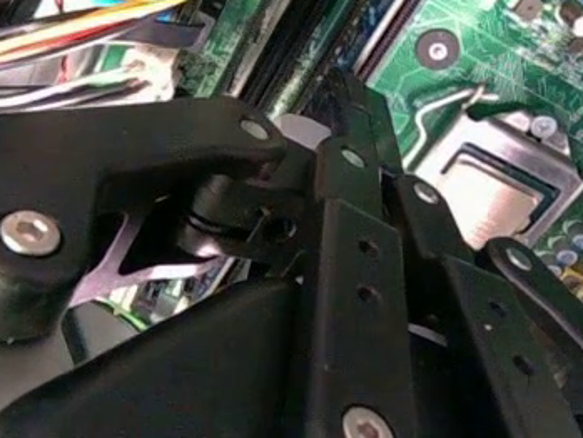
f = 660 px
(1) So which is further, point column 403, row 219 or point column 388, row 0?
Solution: point column 388, row 0
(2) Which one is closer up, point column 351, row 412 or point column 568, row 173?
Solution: point column 351, row 412
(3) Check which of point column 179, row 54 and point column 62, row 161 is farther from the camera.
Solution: point column 179, row 54
